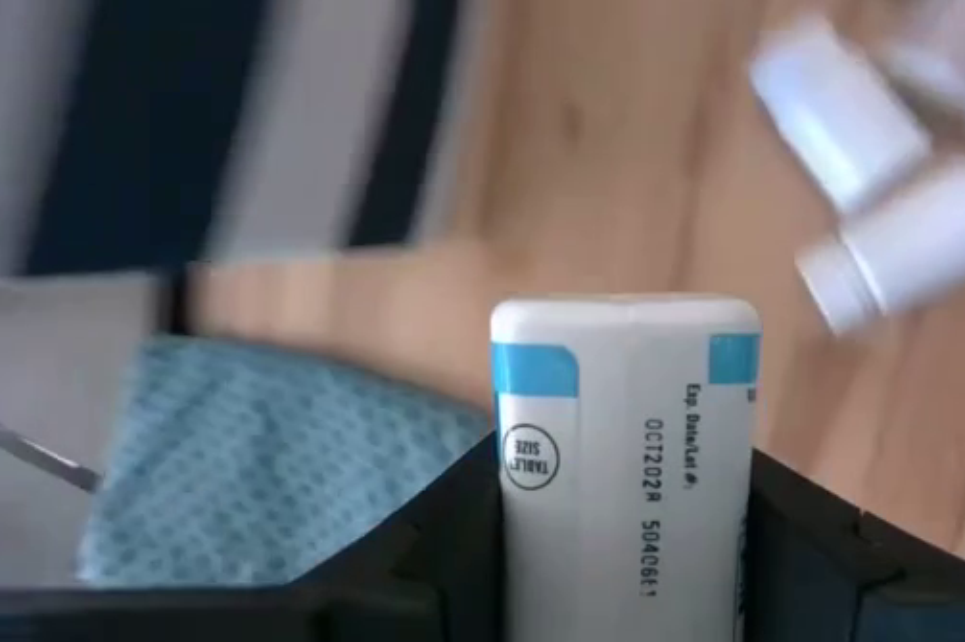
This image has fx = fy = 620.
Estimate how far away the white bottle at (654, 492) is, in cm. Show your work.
Actual size ≈ 3.2 cm
Endpoints: (503, 492), (749, 492)
Size in the image = 749 - 503 = 246 px
Distance from the camera = focal length × actual size / size in the image = 620 × 3.2 / 246 = 8.1 cm
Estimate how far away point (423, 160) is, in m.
0.312
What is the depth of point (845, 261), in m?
0.251
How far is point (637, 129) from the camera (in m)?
0.312
